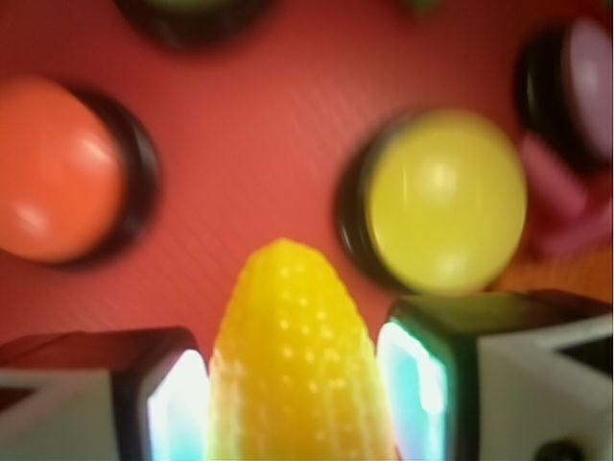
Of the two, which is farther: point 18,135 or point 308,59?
point 308,59

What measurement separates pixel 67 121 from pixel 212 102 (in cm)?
6.3

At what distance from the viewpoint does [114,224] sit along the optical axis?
0.133 m

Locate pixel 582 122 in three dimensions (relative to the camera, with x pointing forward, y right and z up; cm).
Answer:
(13.4, 13.7, 5.3)

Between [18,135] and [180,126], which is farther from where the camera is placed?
[180,126]

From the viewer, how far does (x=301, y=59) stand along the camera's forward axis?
15.3 cm

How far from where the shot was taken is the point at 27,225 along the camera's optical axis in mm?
119

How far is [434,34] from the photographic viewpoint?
0.157 meters

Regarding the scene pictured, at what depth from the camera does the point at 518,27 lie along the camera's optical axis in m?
0.160

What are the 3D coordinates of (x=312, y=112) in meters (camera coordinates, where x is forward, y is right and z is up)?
(0.156, 0.010, 0.060)

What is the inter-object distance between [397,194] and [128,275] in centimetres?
13.1

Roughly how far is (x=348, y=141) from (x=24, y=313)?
187 millimetres

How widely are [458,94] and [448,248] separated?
0.289 feet

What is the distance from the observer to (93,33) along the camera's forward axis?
0.474 feet

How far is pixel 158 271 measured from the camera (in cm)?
15.5

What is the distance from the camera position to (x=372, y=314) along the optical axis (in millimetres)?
164

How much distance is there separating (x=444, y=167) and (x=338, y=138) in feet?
0.180

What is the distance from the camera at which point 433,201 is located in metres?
0.125

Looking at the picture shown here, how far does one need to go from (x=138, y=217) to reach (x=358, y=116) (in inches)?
4.63

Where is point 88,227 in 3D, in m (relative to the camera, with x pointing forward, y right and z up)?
(0.124, -0.082, 0.003)
